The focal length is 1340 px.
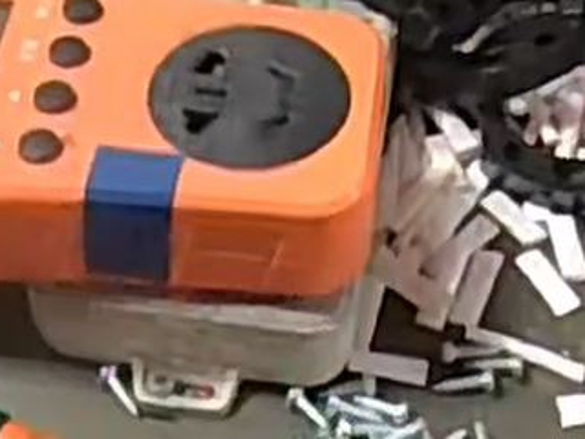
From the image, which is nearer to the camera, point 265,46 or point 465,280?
point 265,46

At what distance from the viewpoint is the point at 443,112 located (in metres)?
0.369

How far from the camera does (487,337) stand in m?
0.325

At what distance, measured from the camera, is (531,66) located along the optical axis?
0.360 meters

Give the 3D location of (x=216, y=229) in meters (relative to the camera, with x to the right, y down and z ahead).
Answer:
(-0.015, 0.002, 0.276)

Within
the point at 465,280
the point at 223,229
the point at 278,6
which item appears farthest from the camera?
the point at 465,280

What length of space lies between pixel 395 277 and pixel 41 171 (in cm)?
10.0

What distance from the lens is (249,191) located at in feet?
0.898

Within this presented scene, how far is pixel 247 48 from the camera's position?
29.5 cm

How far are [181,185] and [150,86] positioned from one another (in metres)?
0.027

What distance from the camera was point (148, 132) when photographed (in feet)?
0.917

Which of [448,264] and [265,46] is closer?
[265,46]

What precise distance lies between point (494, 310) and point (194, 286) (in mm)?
83

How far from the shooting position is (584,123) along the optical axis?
0.365m

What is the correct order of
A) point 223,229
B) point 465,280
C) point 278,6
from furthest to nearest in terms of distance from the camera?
point 465,280
point 278,6
point 223,229

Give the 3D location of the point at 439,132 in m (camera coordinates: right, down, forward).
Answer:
(0.040, -0.024, 0.364)

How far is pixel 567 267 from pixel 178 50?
116mm

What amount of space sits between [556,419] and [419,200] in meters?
0.069

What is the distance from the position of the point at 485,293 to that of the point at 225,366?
0.070 metres

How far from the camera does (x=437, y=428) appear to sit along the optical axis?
310 millimetres

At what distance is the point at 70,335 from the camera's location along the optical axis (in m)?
0.312

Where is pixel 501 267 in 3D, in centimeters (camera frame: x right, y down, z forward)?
(5.3, 1.2, 33.9)

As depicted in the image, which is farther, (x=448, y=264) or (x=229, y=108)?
(x=448, y=264)
